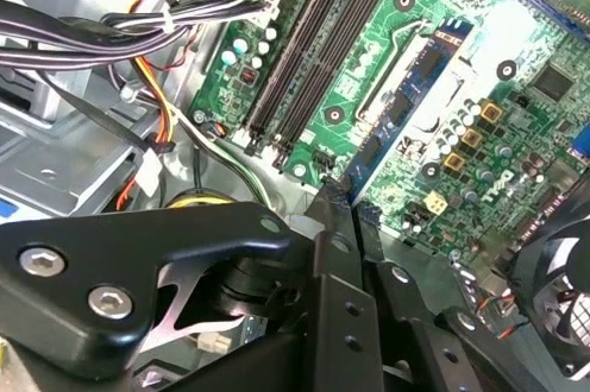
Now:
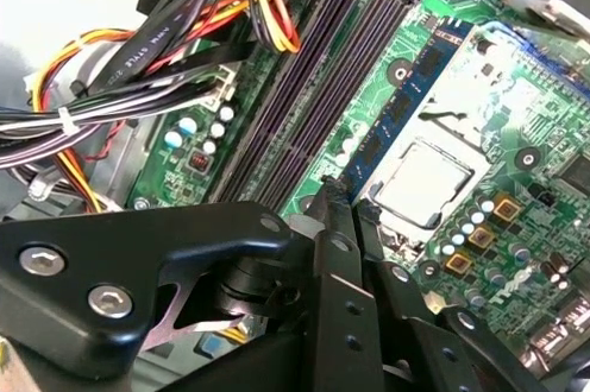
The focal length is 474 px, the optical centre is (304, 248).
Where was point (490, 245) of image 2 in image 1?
[480, 146]
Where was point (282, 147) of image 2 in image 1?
[312, 64]
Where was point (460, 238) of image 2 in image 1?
[455, 138]
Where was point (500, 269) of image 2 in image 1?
[488, 168]
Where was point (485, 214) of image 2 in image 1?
[474, 117]
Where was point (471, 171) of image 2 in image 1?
[462, 81]
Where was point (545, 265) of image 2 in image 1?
[525, 164]
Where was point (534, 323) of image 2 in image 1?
[519, 219]
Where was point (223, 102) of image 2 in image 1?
[268, 23]
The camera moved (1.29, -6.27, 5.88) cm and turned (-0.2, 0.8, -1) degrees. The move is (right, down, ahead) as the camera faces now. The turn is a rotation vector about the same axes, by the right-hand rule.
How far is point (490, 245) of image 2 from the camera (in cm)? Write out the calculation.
Same point in image 1: (480, 146)
Lens distortion: small
Corrected for the turn = (480, 146) rotated by (0.2, -0.8, 1) degrees = (474, 148)
Disparity in y = 148 - 245 = -97 px
Pixels from centre = 148 - 248 = -100 px
Depth = (focal length · move down - pixels from centre · move ahead) / disparity = (474 · (-6.27) - (-100) · 5.88) / (-97) = (-2971.98 - (-588)) / (-97) = -2383.98 / (-97) = 24.6 cm
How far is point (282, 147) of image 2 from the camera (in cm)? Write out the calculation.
Same point in image 1: (312, 64)
Lens distortion: small
Corrected for the turn = (312, 64) rotated by (0.2, -0.8, 1) degrees = (309, 62)
Disparity in y = 62 - 147 = -85 px
Pixels from centre = 62 - 248 = -186 px
Depth = (focal length · move down - pixels from centre · move ahead) / disparity = (474 · (-6.27) - (-186) · 5.88) / (-85) = (-2971.98 - (-1093.68)) / (-85) = -1878.3 / (-85) = 22.1 cm
